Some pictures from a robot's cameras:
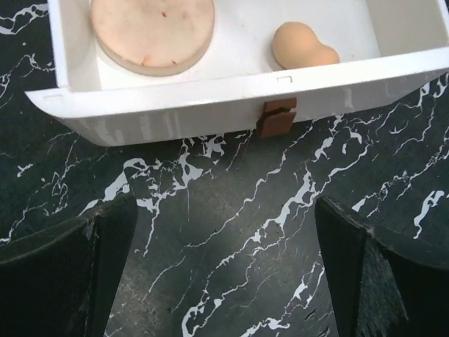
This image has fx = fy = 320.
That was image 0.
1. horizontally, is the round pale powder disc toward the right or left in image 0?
left
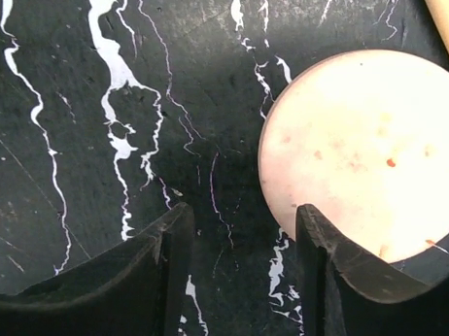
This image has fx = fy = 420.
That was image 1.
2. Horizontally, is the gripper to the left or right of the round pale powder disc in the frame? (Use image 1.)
left
